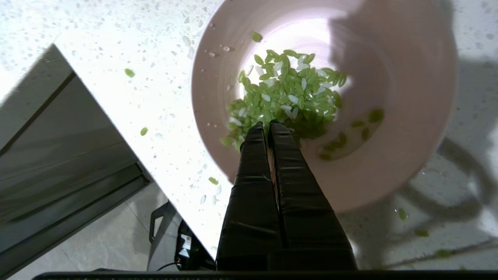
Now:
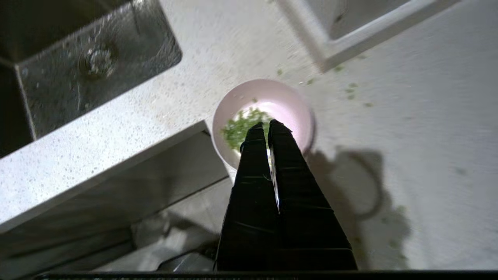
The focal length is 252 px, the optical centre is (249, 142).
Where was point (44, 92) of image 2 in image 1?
out of view
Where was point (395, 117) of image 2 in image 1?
out of view
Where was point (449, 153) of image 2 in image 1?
out of view
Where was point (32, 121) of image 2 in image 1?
out of view
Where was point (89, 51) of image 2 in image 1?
out of view
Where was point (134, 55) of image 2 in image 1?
out of view
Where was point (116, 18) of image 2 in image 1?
out of view
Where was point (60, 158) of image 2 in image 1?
out of view
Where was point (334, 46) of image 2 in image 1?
out of view
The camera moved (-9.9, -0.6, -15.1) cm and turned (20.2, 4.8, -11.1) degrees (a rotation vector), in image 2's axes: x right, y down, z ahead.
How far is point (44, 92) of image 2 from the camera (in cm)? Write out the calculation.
Match in image 1: out of view, so can't triangulate
Depth ≈ 66.9 cm
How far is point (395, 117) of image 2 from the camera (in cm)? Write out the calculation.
Match in image 1: out of view, so can't triangulate
Depth ≈ 31.3 cm
